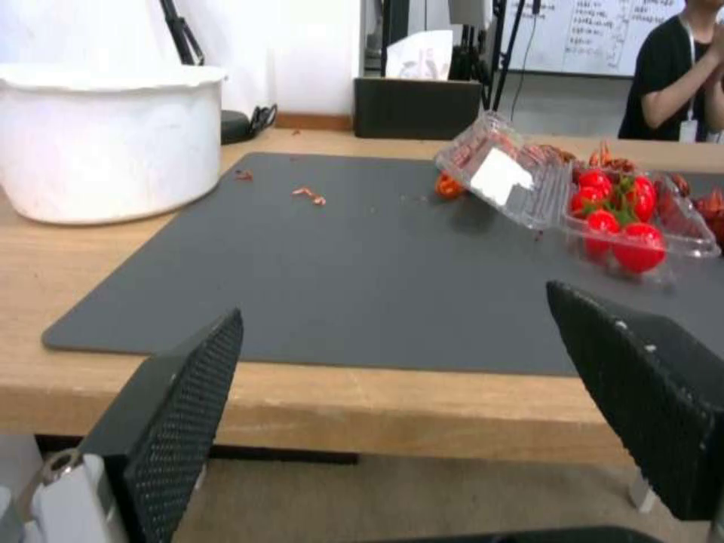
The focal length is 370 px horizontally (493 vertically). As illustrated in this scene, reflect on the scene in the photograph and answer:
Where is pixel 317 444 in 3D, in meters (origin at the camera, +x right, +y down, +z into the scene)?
(-0.022, 0.066, 0.190)

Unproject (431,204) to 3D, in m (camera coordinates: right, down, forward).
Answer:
(0.075, -0.056, 0.394)

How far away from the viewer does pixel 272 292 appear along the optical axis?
25.7 cm

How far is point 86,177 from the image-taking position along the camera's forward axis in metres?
0.313

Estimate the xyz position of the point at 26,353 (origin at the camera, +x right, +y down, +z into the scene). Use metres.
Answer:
(-0.195, 0.035, 0.212)

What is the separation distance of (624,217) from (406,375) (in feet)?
0.824

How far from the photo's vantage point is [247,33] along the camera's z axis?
28.67 inches

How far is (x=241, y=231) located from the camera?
33.5cm

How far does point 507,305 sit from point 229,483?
42.11 inches

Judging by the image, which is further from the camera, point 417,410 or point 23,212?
point 23,212

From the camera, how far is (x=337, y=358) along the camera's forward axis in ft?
0.672

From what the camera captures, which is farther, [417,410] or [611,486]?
[611,486]

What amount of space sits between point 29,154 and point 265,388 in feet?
0.912

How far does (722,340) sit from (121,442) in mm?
304

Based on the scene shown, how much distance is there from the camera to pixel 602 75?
2.430 m

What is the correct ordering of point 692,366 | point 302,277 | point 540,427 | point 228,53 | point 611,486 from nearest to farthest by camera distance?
point 692,366 < point 540,427 < point 302,277 < point 228,53 < point 611,486

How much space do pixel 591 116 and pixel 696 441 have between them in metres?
3.220

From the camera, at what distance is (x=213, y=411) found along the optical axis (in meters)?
0.100

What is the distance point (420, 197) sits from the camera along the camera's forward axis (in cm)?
41.1

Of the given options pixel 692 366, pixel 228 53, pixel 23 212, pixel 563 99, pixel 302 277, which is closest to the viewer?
pixel 692 366

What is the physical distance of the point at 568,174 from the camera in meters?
0.378

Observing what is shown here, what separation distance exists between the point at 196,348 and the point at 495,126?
1.417ft

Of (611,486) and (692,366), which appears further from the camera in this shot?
(611,486)
